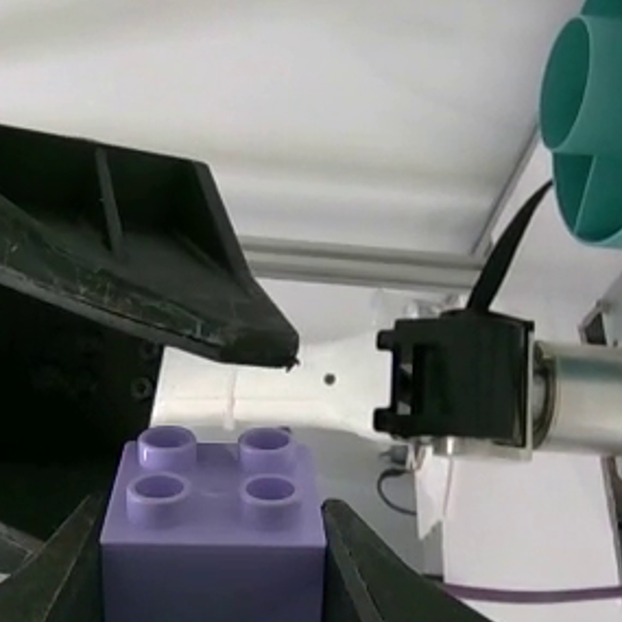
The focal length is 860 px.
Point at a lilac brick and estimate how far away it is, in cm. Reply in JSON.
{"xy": [214, 527], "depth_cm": 11.9}
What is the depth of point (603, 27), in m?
0.378
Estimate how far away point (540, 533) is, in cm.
68.3
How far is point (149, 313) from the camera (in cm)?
13.8
